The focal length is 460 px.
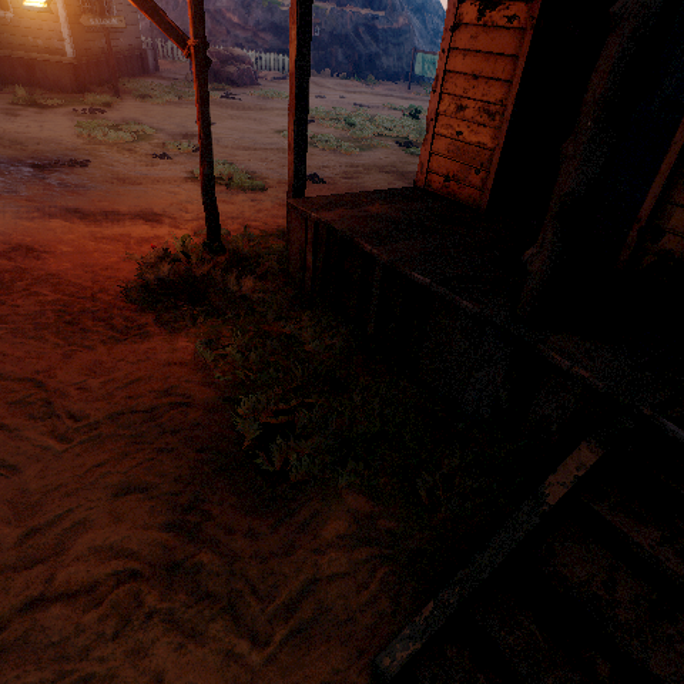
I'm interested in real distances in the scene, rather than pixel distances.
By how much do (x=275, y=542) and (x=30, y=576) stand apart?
4.19ft

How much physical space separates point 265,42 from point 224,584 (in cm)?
3291

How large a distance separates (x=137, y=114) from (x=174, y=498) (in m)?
13.6

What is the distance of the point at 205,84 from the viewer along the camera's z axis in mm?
5116

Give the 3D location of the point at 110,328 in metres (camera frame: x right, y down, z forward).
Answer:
(-2.20, -0.11, 4.46)

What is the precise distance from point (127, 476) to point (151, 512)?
1.15 feet

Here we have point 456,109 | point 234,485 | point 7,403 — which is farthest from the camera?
point 456,109

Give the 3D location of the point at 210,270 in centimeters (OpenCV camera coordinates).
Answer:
(-143, -77, 512)

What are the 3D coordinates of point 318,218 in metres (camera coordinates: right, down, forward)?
(-0.22, -1.21, 4.62)

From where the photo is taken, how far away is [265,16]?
94.9 feet

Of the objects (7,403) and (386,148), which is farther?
(386,148)

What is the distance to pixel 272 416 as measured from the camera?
142 inches

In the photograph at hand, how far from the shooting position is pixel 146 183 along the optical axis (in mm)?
8418

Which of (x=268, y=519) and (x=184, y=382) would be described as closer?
(x=268, y=519)

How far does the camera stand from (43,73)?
1460 centimetres

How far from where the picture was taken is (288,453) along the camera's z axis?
328 cm

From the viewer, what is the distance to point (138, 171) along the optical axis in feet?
29.3

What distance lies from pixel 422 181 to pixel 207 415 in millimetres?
4128

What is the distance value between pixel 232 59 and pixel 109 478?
23.4m

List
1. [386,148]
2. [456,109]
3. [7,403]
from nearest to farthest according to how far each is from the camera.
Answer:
[7,403], [456,109], [386,148]

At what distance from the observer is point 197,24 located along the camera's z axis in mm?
4831

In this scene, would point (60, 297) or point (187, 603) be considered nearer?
point (187, 603)

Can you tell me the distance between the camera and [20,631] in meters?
2.19
